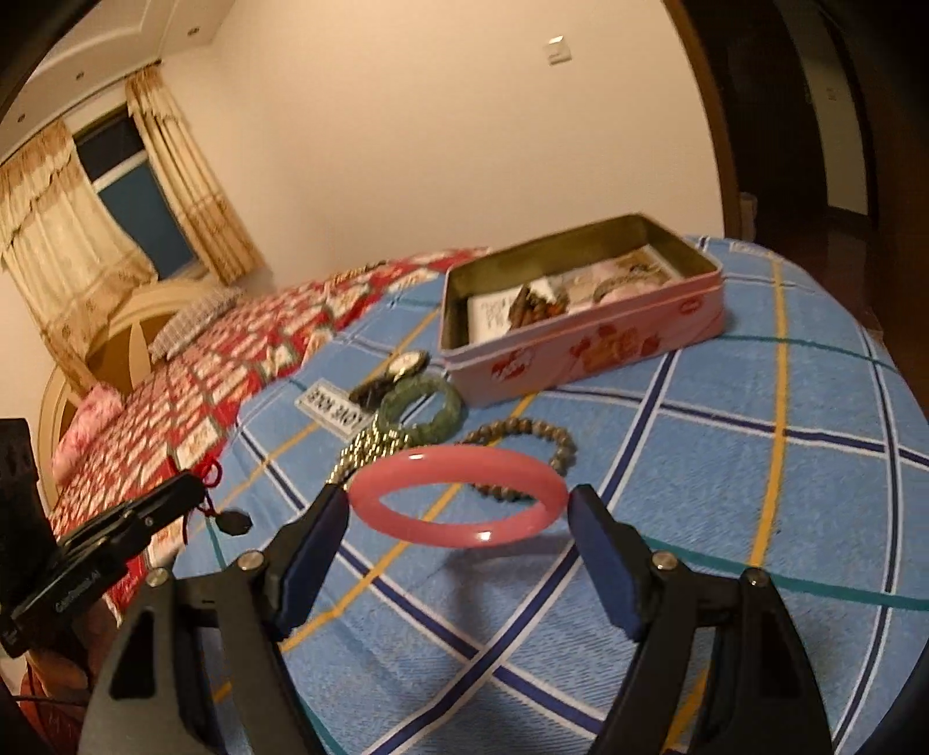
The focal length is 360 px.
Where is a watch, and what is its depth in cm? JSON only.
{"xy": [369, 394], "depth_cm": 28.8}
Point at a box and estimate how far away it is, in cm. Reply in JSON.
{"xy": [569, 347], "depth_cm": 21.1}
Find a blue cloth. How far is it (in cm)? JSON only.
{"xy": [456, 651], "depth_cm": 12.4}
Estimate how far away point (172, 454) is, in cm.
40.5
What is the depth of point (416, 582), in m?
0.16
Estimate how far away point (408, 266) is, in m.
0.62
